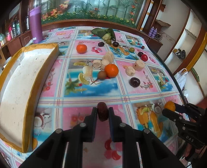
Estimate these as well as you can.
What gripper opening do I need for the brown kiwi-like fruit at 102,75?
Roughly 2.1 cm.

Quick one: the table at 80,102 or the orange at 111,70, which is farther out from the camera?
The orange.

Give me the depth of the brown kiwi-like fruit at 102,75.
Roughly 17.8 cm.

